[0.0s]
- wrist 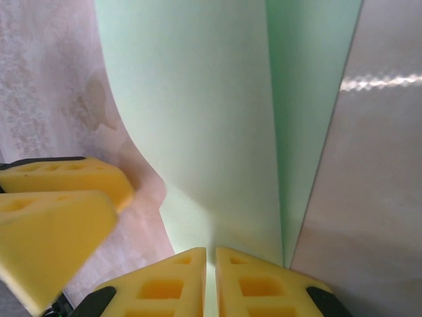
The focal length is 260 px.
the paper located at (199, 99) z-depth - 7.9 centimeters.
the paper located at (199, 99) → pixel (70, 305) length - 41.1 centimeters.
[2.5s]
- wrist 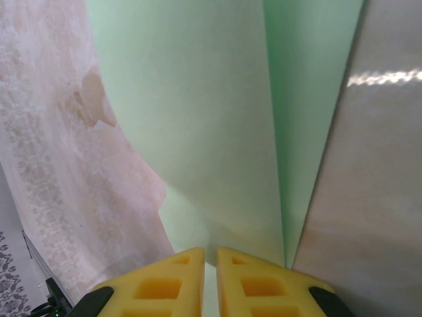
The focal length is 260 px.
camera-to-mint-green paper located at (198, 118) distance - 8.1 centimeters.
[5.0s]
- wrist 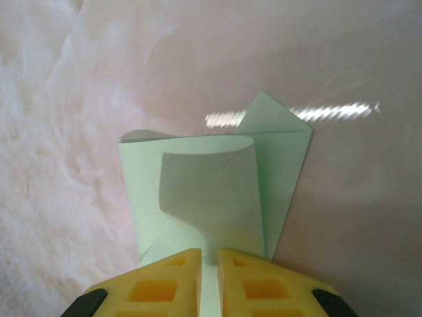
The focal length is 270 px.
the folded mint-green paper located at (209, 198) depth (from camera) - 8.8 centimeters.
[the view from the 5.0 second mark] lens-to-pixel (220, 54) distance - 7.7 centimeters.
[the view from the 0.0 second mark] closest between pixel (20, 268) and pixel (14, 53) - Pixel (20, 268).
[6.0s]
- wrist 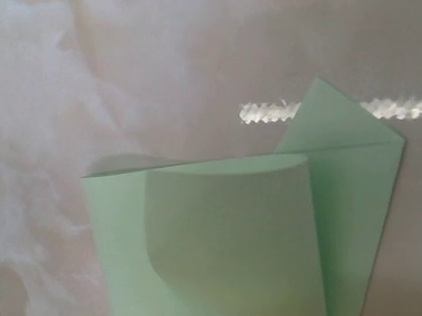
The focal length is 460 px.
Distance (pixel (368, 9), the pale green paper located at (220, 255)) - 5.3 centimeters.
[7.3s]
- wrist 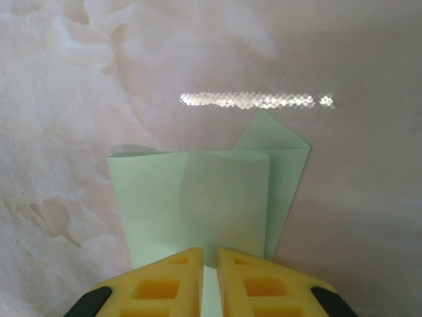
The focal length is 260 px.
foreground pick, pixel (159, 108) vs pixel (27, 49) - Pixel (159, 108).
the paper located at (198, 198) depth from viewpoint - 9.2 centimeters.
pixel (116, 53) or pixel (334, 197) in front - Pixel (334, 197).
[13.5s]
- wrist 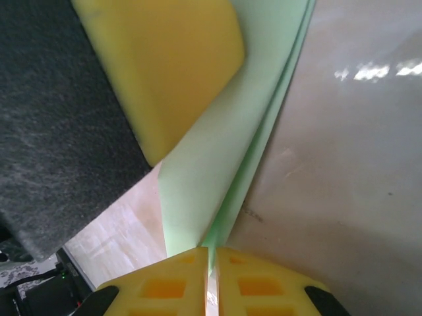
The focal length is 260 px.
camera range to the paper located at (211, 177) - 8.8 centimeters.
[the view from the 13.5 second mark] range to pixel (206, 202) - 9.2 centimeters.
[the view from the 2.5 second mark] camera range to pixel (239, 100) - 6.9 centimeters.
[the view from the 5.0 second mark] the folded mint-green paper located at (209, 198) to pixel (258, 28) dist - 5.2 centimeters.
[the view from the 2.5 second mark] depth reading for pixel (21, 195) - 41.7 centimeters.
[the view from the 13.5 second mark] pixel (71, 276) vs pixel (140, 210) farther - Pixel (71, 276).
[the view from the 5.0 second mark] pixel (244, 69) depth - 7.4 centimeters.
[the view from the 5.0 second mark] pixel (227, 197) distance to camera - 8.4 centimeters.
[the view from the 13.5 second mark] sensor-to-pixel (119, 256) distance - 21.0 centimeters.
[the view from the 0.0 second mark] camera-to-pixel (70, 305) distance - 36.4 centimeters.
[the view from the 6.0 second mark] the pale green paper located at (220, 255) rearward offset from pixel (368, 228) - 2.1 centimeters.
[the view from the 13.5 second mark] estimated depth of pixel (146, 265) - 17.1 centimeters.
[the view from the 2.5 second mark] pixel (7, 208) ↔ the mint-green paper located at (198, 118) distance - 65.2 centimeters.
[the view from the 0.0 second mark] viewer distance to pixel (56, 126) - 19.5 centimeters.
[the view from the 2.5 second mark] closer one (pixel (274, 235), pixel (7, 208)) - Pixel (274, 235).
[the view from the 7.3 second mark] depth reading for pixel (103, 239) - 12.7 centimeters.
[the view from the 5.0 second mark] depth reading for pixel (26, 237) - 21.9 centimeters.
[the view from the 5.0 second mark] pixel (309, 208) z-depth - 7.3 centimeters.
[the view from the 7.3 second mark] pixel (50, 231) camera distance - 15.2 centimeters.
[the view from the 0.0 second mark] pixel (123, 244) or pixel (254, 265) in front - Pixel (254, 265).
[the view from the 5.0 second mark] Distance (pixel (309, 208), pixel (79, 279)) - 16.9 centimeters.
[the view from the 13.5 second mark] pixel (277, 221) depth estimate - 7.9 centimeters.
